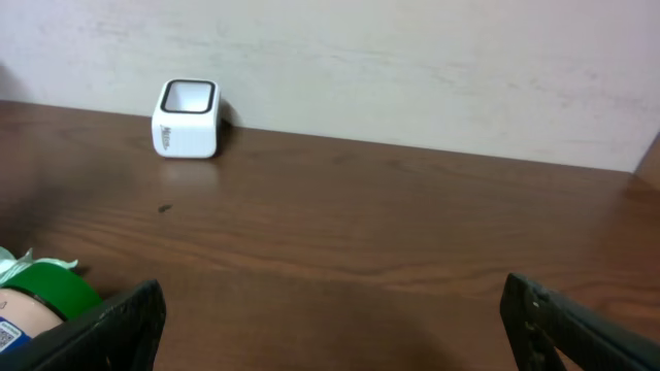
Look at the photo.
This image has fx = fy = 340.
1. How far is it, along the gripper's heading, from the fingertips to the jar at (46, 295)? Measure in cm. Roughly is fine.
9
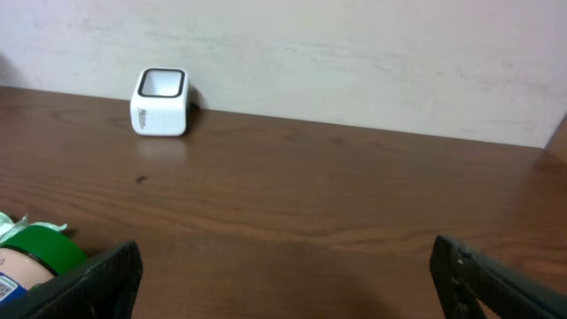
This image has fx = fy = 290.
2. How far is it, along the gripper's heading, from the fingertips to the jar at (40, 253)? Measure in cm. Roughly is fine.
9
